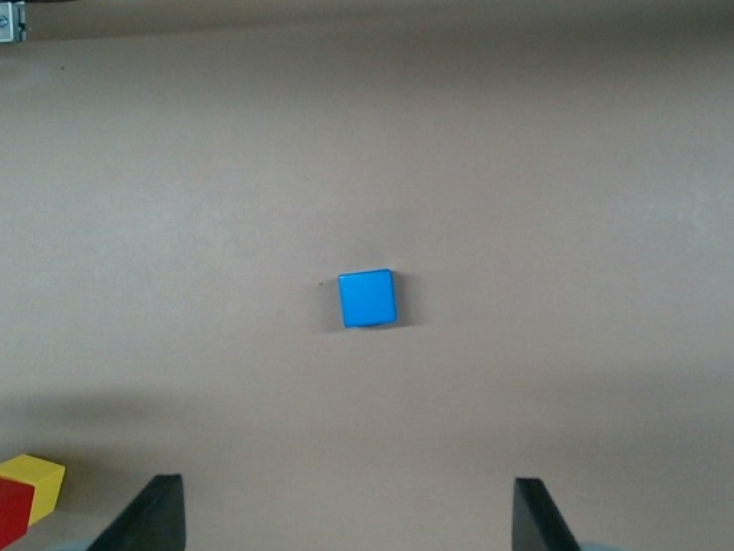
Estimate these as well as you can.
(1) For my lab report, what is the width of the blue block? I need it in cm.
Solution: 5.0cm.
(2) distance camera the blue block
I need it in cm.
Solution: 52.2cm.
